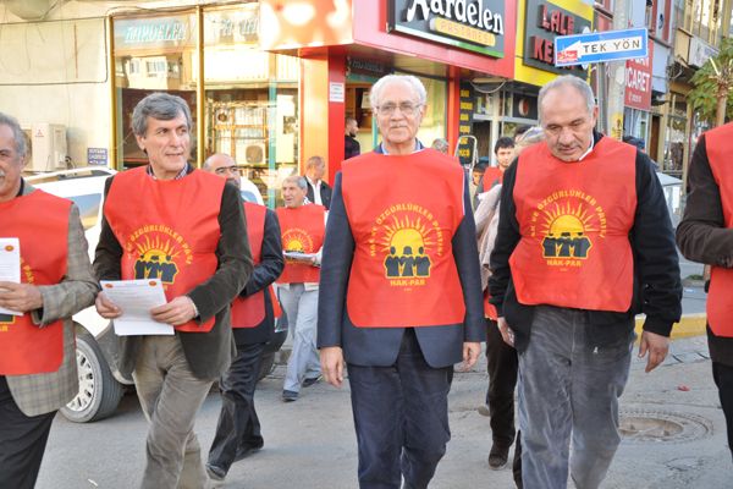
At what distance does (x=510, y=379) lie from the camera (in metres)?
4.73

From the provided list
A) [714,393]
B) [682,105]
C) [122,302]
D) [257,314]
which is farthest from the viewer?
[682,105]

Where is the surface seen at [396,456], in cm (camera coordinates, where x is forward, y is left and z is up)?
(348, -13, -94)

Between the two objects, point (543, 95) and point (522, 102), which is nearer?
point (543, 95)

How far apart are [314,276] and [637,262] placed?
12.6ft

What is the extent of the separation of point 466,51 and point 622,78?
4.60 meters

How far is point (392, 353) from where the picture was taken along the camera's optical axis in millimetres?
3398

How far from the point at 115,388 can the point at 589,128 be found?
13.4 feet

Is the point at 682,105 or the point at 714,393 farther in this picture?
the point at 682,105

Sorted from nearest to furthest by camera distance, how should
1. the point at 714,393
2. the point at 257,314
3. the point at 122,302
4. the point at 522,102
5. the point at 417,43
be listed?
the point at 122,302 < the point at 257,314 < the point at 714,393 < the point at 417,43 < the point at 522,102

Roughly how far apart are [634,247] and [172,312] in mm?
2003

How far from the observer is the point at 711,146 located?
3.09 metres

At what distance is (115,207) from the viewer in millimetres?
3459

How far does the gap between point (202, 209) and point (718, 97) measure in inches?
435

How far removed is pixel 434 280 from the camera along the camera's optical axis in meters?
3.44

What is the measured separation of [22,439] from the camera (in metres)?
2.94

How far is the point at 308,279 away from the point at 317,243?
1.09 feet

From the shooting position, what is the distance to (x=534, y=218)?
3.50 meters

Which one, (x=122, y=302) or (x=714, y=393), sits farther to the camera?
(x=714, y=393)

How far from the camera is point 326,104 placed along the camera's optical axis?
11.5 meters

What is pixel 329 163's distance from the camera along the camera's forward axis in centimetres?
1160

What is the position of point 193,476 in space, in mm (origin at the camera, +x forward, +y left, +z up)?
(3758, 827, -1108)

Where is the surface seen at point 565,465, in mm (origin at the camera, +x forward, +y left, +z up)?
(3537, -894, -993)
